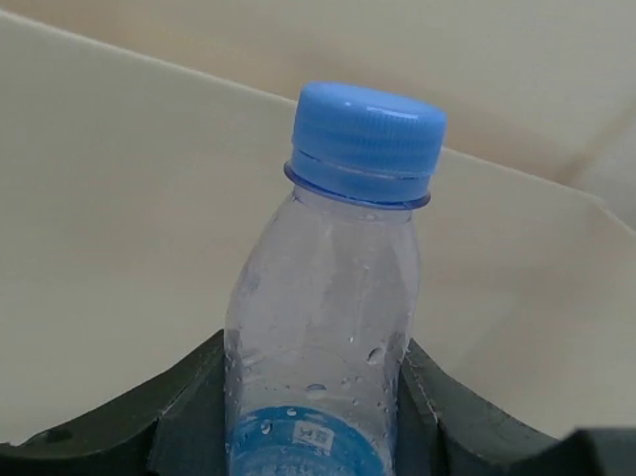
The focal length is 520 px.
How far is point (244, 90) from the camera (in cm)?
40.8
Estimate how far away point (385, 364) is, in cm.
12.0
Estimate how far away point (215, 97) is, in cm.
40.2
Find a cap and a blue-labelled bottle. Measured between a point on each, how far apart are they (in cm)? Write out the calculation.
Cap: pixel (366, 145), depth ~ 10.3 cm
Blue-labelled bottle: pixel (323, 299), depth ~ 11.2 cm
Gap in the image plane ~ 3.2 cm
Depth gap = 11.2 - 10.3 = 0.9 cm
Straight-line distance = sqrt(gap in the image plane**2 + depth gap**2) = sqrt(3.2**2 + 0.9**2) = 3.3 cm
